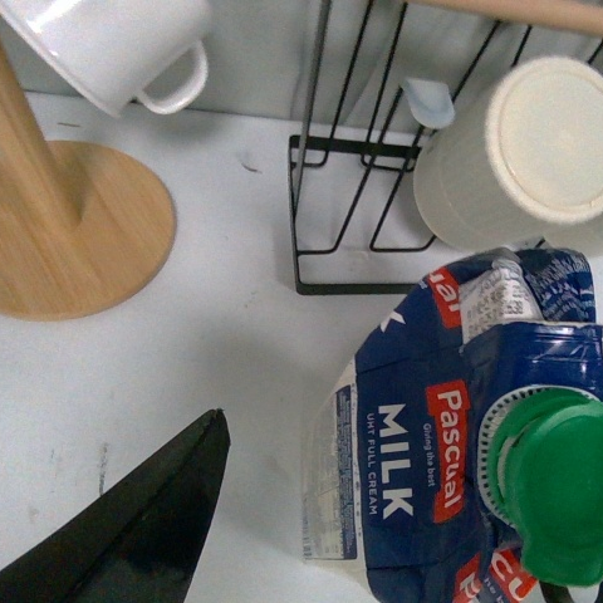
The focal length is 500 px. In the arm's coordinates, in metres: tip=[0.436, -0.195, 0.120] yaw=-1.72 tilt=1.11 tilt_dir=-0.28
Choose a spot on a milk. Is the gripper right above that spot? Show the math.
Milk: pixel (403, 478)
Spot straight below the gripper: (342, 489)
Error right in the picture ≈ 0.010 m
Error up in the picture ≈ -0.002 m
Picture right, in the arm's axes = (cos(yaw), sin(yaw)) = (cos(-1.72), sin(-1.72)) = (-0.149, -0.989)
Picture up, in the arm's axes = (-sin(yaw), cos(yaw)) = (0.989, -0.149)
Move = error right × picture right + error up × picture up = 0.010 × (-0.149, -0.989) + (-0.002) × (0.989, -0.149) = (-0.003, -0.010) m
Goal = tip + move = (0.436, -0.195) + (-0.003, -0.010) = (0.433, -0.205) m
Distance to move = √((-0.003)² + (-0.010)²) = 0.010 m
Lined up (within 0.02 m)? 0.010 < 0.02, so yes
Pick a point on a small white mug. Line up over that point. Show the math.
Small white mug: pixel (108, 43)
Spot straight below the gripper: (342, 489)
Error right in the picture ≈ -0.111 m
Error up in the picture ≈ 0.158 m
Picture right, in the arm's axes = (cos(yaw), sin(yaw)) = (cos(-1.72), sin(-1.72)) = (-0.149, -0.989)
Picture up, in the arm's axes = (-sin(yaw), cos(yaw)) = (0.989, -0.149)
Move = error right × picture right + error up × picture up = -0.111 × (-0.149, -0.989) + 0.158 × (0.989, -0.149) = (0.173, 0.086) m
Goal = tip + move = (0.436, -0.195) + (0.173, 0.086) = (0.609, -0.109) m
Distance to move = √(0.173² + 0.086²) = 0.193 m
Already lined up (within 0.02 m)? 0.193 ≥ 0.02, so no
